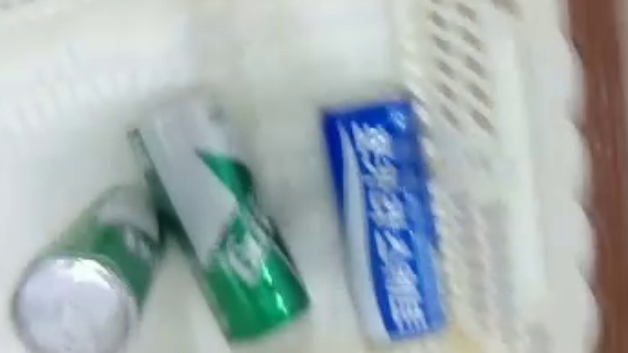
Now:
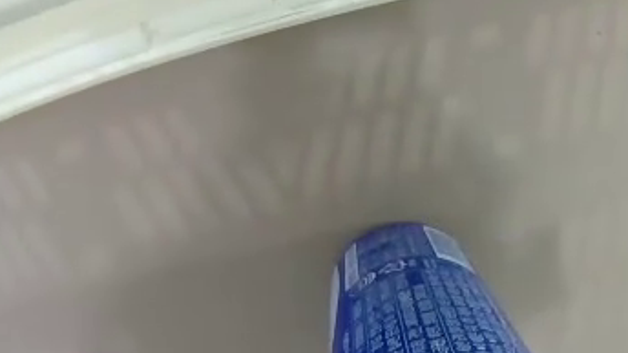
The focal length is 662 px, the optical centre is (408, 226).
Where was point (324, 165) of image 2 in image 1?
out of view
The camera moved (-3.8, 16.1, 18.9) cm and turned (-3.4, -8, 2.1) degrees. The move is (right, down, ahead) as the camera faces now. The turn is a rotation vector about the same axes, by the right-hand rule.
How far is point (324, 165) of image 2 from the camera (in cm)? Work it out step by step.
Same point in image 1: out of view, so can't triangulate
Depth by eye ≈ 22.9 cm
